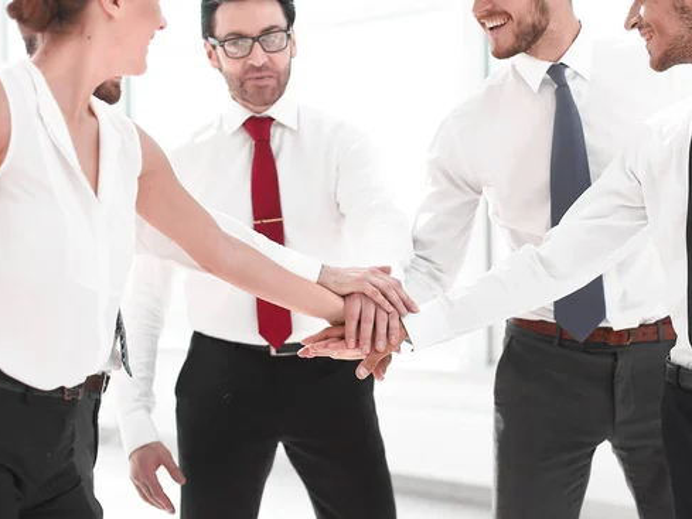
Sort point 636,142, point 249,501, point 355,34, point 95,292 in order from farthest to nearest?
point 355,34
point 249,501
point 636,142
point 95,292

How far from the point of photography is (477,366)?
16.3 feet

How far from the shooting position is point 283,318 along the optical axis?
2594 millimetres

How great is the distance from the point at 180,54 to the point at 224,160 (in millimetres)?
3243

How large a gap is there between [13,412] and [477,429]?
135 inches

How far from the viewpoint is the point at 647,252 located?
2.58 m

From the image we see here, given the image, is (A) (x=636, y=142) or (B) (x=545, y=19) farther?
(B) (x=545, y=19)

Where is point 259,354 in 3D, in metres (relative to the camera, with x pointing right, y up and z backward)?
(-0.23, -0.25, -2.60)

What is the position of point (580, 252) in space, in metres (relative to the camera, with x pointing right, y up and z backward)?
(0.55, 0.02, -2.31)

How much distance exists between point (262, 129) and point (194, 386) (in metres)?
0.73

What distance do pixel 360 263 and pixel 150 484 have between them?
2.65 feet

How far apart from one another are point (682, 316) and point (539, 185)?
2.61 feet

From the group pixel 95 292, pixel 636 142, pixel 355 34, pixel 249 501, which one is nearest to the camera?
pixel 95 292

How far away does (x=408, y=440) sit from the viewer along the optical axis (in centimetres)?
491

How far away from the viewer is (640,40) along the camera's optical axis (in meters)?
2.68

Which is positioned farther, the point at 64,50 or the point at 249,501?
the point at 249,501

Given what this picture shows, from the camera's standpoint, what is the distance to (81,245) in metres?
1.58

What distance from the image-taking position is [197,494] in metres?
2.54

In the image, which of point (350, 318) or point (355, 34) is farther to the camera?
point (355, 34)

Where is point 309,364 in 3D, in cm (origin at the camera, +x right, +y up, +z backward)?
(-10, -27, -256)

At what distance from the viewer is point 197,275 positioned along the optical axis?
107 inches

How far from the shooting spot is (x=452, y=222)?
2.84 meters

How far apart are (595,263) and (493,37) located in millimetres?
724
